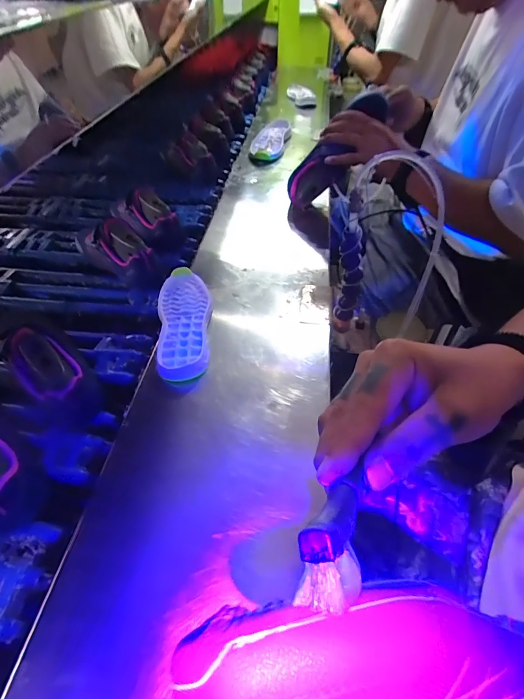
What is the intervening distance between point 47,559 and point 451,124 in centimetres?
100.4

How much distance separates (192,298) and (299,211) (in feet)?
1.064

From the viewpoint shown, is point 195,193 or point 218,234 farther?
point 195,193

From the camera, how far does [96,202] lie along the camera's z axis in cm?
88.5

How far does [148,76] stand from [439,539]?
1.533 metres

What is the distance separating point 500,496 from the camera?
0.395 meters

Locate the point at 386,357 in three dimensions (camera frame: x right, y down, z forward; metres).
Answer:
(0.075, 0.004, 0.219)

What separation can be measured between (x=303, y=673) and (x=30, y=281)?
742 mm

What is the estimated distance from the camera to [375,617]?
136 mm

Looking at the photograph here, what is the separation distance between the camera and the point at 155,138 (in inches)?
39.92

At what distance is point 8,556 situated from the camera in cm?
36.6

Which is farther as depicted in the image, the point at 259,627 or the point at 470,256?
the point at 470,256

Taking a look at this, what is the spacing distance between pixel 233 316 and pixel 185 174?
0.562m

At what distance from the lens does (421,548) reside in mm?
403

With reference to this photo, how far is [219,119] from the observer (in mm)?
1053

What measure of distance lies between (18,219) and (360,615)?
100.2 centimetres

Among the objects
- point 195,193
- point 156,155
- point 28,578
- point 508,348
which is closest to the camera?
point 508,348

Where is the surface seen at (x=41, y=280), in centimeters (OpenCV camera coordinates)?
(-41.9, -13.2, 67.2)

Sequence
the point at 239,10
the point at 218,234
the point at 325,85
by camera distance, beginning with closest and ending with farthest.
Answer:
the point at 218,234 < the point at 239,10 < the point at 325,85

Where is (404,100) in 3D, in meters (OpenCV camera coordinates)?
(0.302, -0.529, 0.756)

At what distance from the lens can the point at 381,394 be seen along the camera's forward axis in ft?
0.673

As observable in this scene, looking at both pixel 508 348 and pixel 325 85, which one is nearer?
pixel 508 348

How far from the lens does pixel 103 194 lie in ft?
3.133
